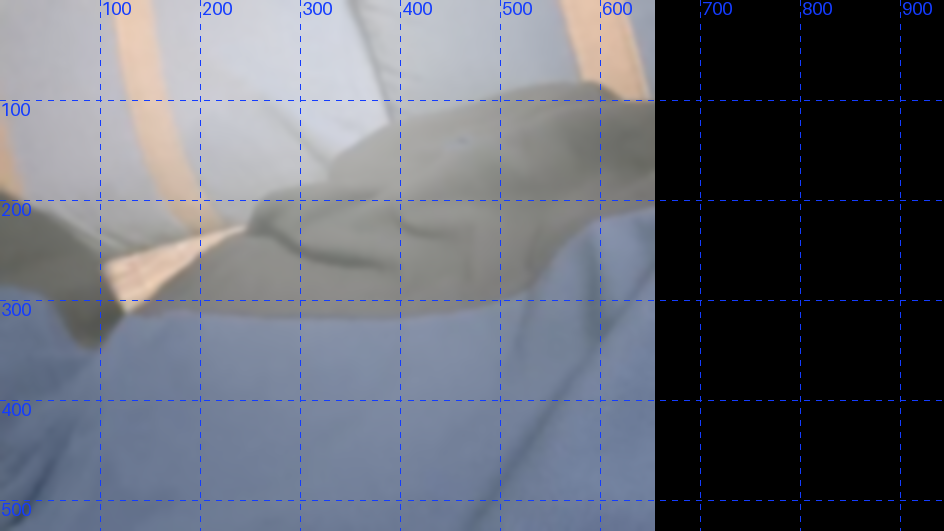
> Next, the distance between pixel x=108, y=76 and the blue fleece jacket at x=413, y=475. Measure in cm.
54.1 centimeters.
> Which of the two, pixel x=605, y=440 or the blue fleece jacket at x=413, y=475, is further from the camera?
The blue fleece jacket at x=413, y=475.
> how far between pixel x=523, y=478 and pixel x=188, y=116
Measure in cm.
52.3 centimeters.
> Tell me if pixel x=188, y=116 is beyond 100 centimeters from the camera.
No.
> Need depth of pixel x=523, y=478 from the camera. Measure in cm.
19.7 centimeters.
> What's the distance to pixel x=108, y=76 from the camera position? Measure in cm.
66.9 centimeters.
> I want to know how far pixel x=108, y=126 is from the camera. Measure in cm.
68.1 centimeters.
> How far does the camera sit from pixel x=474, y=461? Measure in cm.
25.6 centimeters.
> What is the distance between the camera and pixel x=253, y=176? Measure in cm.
64.6 centimeters.
